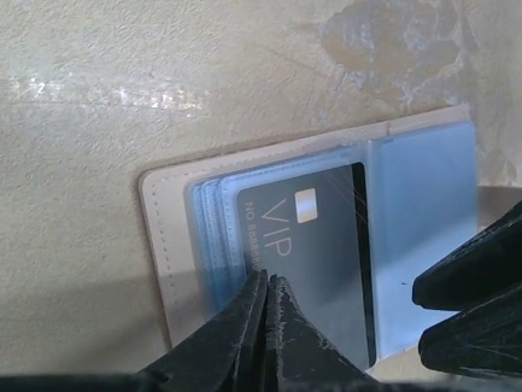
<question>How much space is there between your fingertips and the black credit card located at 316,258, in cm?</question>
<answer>2.7</answer>
